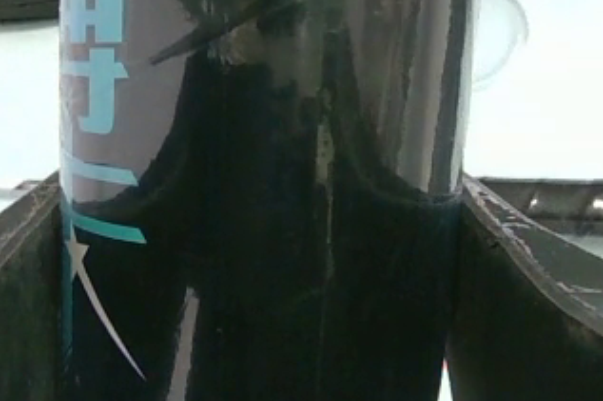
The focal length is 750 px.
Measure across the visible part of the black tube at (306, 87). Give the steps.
Real size ≈ 6.0 cm
Edge pixels: (63, 87), (466, 87)
Apparent size = 466 - 63 = 403 px
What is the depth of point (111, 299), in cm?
10.5
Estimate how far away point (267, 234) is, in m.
0.096
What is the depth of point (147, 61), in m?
0.099
